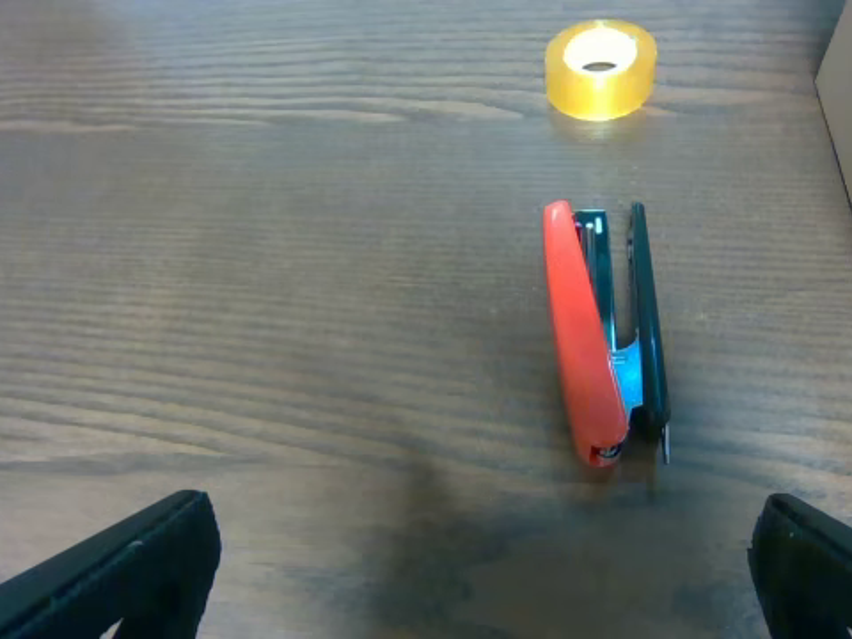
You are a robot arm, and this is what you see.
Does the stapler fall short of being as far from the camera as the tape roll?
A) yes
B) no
A) yes
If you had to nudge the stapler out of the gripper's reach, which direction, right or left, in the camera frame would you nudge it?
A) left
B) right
B) right
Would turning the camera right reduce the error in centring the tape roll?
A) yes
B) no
A) yes
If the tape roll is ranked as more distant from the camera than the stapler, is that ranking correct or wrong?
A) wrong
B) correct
B) correct
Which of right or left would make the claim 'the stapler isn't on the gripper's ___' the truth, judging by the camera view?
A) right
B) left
B) left
